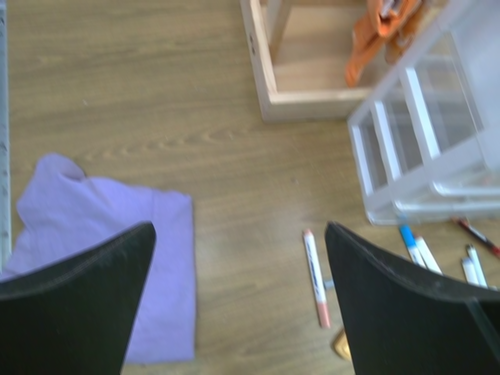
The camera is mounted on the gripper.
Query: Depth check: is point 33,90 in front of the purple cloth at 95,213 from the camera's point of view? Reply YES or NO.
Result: NO
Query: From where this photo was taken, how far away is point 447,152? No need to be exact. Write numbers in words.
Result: eleven inches
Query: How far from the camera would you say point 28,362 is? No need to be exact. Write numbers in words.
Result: three inches
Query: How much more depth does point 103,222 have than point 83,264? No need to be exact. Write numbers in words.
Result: ten inches
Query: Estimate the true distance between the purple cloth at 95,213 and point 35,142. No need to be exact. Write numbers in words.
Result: six inches
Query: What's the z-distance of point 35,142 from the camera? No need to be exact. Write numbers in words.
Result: sixteen inches
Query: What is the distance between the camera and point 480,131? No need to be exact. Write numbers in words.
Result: ten inches
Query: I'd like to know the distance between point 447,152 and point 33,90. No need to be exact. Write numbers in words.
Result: twenty inches
